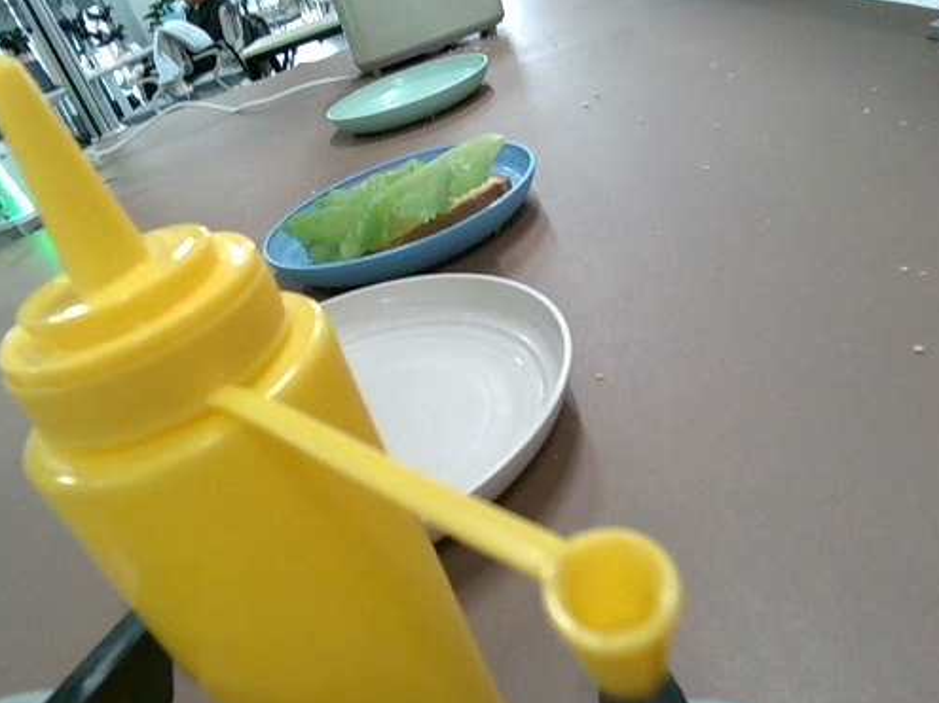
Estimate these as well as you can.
### The blue plate near 294,262, left of the hand or right of it?
Left.

### how far is the cream plate near 460,357 off the gripper centerline, left or right in cm? A rough figure will do.
2 centimeters right.

### how should u move the fingers to reach the yellow bottle near 298,595 (side, height, depth)
Give it in cm. A rough figure will do.
1 centimeter left; 3 centimeters up; 6 centimeters back.

### Estimate the straight-line distance from the gripper tips to the lettuce near 353,220. Give it in cm. A rough figure will do.
Approximately 35 centimeters.

### Gripper-frame vertical error to the cream plate near 460,357 in cm? A rough figure will do.
4 centimeters up.

